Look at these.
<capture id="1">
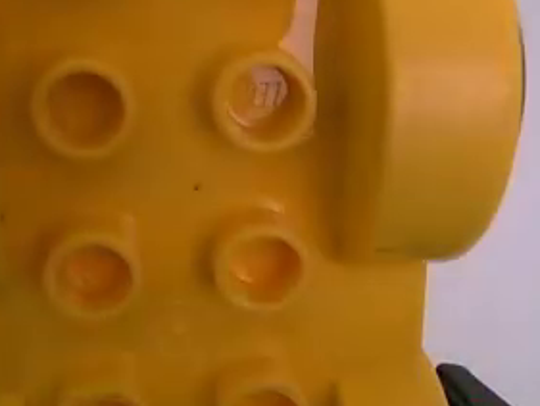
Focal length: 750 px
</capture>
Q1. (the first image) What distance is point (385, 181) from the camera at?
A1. Roughly 6.9 centimeters.

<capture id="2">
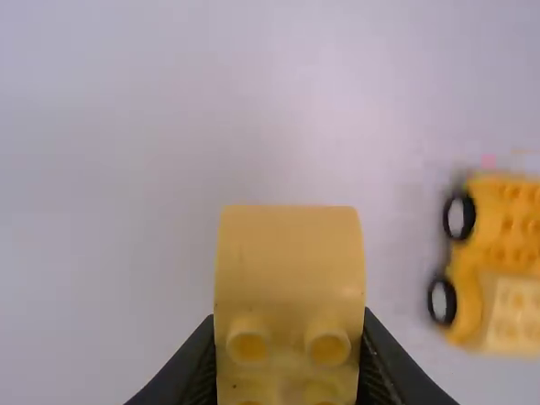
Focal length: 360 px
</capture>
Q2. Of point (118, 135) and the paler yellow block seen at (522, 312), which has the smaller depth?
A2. The paler yellow block seen at (522, 312).

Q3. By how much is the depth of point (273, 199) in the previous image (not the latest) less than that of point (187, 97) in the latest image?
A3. 11.4 centimeters.

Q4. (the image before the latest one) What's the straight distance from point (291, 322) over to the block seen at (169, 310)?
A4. Roughly 1.3 centimeters.

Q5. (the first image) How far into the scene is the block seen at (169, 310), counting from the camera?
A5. Roughly 7.8 centimeters.

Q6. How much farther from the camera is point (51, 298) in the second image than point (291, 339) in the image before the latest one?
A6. 13.2 centimeters.

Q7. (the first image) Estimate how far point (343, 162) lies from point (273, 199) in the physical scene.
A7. Roughly 0.8 centimeters.

